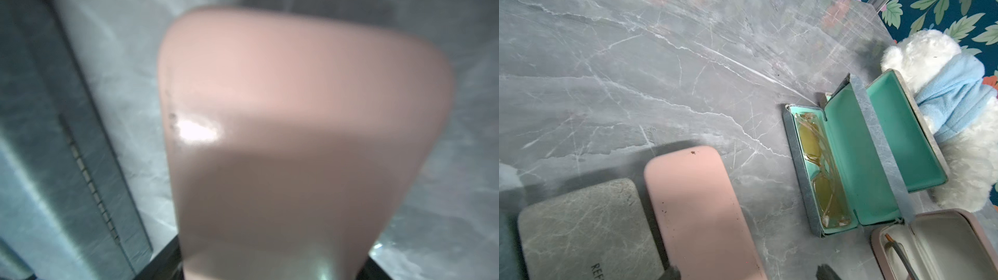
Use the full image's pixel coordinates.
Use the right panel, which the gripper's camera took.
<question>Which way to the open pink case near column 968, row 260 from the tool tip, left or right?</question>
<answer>right</answer>
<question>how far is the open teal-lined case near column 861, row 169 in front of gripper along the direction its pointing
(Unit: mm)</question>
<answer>146 millimeters</answer>
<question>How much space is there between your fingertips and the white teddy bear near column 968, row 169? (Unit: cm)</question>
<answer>41.6 centimeters</answer>
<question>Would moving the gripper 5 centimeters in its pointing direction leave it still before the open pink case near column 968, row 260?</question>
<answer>yep</answer>
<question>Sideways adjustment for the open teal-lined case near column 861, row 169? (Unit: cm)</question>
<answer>right: 12.9 centimeters</answer>
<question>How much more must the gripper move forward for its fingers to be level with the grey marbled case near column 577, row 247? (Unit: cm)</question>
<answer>2.7 centimeters</answer>
